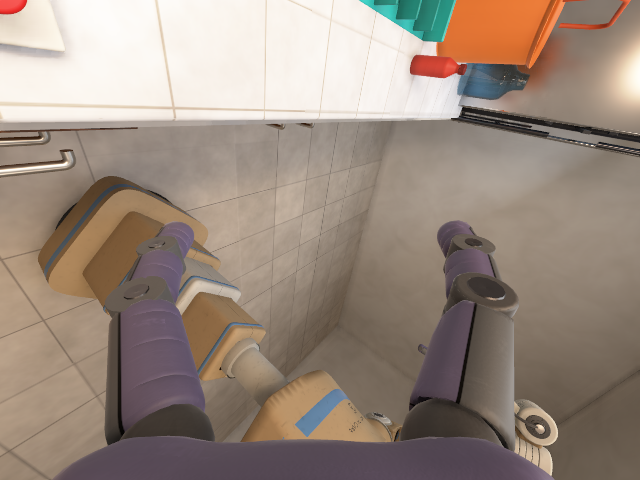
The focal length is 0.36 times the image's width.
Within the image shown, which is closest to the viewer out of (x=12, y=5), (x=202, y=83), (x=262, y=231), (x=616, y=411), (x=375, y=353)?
(x=12, y=5)

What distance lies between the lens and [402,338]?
13.097ft

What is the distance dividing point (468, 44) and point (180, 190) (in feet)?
4.79

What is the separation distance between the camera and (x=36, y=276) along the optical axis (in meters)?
1.05

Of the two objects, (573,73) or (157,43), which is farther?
(573,73)

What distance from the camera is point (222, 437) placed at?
10.163ft

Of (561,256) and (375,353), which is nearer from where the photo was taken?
(561,256)

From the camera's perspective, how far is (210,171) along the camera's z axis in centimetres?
145.0

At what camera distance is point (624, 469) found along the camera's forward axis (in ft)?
6.49

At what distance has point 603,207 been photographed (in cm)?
210.4

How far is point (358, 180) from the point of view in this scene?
2932mm

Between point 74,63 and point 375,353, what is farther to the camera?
point 375,353

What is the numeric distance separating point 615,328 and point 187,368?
12.082 feet

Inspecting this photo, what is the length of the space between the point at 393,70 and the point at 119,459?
101.4cm

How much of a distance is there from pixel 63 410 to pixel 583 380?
174.46 inches

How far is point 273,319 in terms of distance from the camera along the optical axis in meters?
2.80

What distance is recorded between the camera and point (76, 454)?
1578mm

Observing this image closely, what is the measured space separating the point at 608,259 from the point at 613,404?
144.3cm

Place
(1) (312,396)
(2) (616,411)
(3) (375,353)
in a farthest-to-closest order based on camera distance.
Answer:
(3) (375,353), (2) (616,411), (1) (312,396)

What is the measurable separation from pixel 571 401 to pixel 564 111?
10.701ft

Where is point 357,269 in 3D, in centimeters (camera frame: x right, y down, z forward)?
(61.7, 48.5, 408.7)

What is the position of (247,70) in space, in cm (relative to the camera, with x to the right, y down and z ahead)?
(-13.0, -30.5, 44.7)

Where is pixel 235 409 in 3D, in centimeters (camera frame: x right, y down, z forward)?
(-103.4, 207.4, 304.0)
